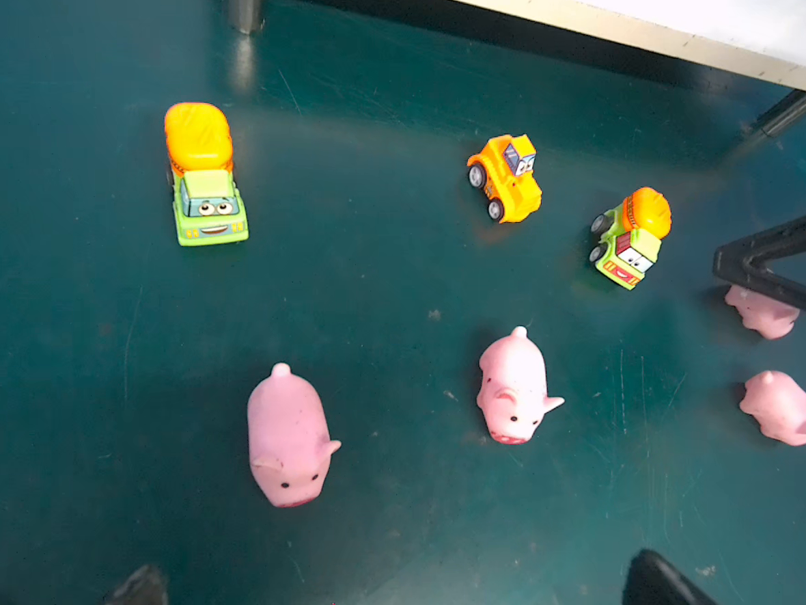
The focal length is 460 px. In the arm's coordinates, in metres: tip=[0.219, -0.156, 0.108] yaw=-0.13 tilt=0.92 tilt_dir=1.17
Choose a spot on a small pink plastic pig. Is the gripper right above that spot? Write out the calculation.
Small pink plastic pig: at (294, 448)
Going straight down, the gripper lands at: (303, 557)
Error right in the image ≈ -0.010 m
Error up in the image ≈ 0.035 m
Image right, in the arm's axes = (cos(yaw), sin(yaw)) = (cos(-0.13), sin(-0.13)) = (0.992, -0.130)
Image up, in the arm's axes = (-sin(yaw), cos(yaw)) = (0.130, 0.992)
Move = error right × image right + error up × image up = -0.010 × (0.992, -0.130) + 0.035 × (0.130, 0.992) = (-0.005, 0.036) m
New position = tip + move = (0.219, -0.156) + (-0.005, 0.036) = (0.214, -0.120) m
Distance to move = √((-0.005)² + 0.036²) = 0.036 m
Lined up (within 0.02 m)? 0.036 ≥ 0.02, so no
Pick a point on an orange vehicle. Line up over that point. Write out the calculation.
Orange vehicle: at (503, 163)
Going straight down, the gripper lands at: (303, 557)
Error right in the image ≈ 0.095 m
Error up in the image ≈ 0.184 m
Image right, in the arm's axes = (cos(yaw), sin(yaw)) = (cos(-0.13), sin(-0.13)) = (0.992, -0.130)
Image up, in the arm's axes = (-sin(yaw), cos(yaw)) = (0.130, 0.992)
Move = error right × image right + error up × image up = 0.095 × (0.992, -0.130) + 0.184 × (0.130, 0.992) = (0.118, 0.170) m
New position = tip + move = (0.219, -0.156) + (0.118, 0.170) = (0.337, 0.014) m
Distance to move = √(0.118² + 0.170²) = 0.207 m
Lined up before moving (within 0.02 m)? 0.207 ≥ 0.02, so no
